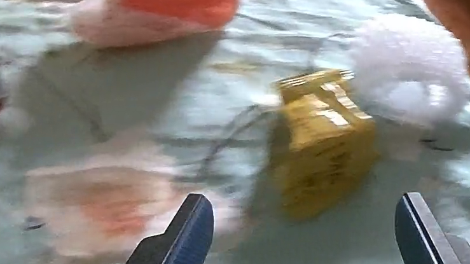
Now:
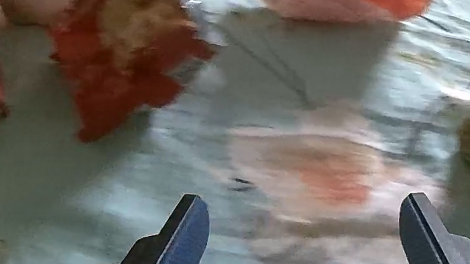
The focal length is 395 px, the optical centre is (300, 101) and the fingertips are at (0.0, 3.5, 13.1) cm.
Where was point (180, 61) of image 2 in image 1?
out of view
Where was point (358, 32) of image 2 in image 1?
[172, 50]
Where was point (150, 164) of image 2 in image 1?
out of view
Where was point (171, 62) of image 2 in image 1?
out of view
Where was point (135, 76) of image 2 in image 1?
out of view
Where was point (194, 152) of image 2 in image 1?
out of view
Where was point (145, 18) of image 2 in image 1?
out of view
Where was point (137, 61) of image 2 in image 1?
out of view
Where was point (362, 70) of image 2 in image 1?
[166, 91]
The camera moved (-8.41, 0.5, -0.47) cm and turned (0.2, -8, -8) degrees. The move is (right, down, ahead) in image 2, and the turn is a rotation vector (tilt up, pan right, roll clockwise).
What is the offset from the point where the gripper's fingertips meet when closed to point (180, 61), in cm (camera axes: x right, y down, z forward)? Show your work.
In image 1: out of view, so can't triangulate
Depth ≈ 16.4 cm
Right of the camera ≈ -5.2 cm
Down from the camera ≈ -1.7 cm
Offset = (right, down, depth) - fingertips = (-5.2, -1.7, 16.4) - (0.0, 3.5, 13.1) = (-5.2, -5.2, 3.3) cm
Between the fingers? no
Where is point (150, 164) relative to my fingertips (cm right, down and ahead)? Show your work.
In image 1: out of view, so can't triangulate
Depth ≈ 16.1 cm
Right of the camera ≈ -6.5 cm
Down from the camera ≈ 2.8 cm
Offset = (right, down, depth) - fingertips = (-6.5, 2.8, 16.1) - (0.0, 3.5, 13.1) = (-6.5, -0.7, 3.0) cm
Between the fingers? no
